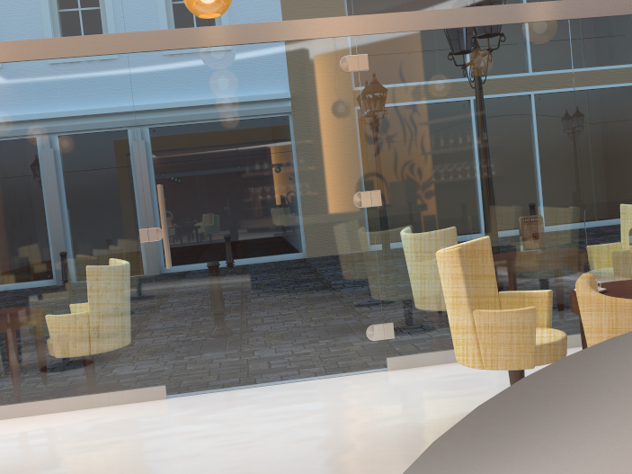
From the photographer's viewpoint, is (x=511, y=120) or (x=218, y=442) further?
(x=511, y=120)

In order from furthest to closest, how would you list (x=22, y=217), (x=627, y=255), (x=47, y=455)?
1. (x=627, y=255)
2. (x=22, y=217)
3. (x=47, y=455)

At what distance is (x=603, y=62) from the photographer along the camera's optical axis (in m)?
6.02

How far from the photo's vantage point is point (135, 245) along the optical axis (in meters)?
5.77

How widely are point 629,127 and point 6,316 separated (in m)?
4.82

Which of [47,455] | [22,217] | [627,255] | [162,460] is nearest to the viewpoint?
[162,460]

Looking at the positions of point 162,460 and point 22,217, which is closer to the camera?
point 162,460

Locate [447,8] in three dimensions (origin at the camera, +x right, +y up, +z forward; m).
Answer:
(0.97, 1.69, 5.90)

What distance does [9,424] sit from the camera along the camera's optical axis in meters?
5.57

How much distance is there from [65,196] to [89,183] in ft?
0.64

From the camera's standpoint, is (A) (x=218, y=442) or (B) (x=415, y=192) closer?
(A) (x=218, y=442)

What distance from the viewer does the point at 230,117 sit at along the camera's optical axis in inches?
228

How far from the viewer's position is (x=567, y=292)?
19.9ft

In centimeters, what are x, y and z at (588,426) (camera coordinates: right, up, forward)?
(29, -20, 83)

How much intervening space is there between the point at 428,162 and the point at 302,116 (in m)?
1.00

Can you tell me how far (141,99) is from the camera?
573 cm

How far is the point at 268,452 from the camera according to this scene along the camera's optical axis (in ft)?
14.3

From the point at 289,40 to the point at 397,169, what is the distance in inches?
48.3

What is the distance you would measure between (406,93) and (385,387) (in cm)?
215

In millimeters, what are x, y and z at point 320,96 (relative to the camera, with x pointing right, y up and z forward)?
(34, 1026, 5844)

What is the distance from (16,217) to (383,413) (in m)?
2.92

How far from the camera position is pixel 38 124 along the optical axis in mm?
5677

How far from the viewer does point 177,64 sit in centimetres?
574
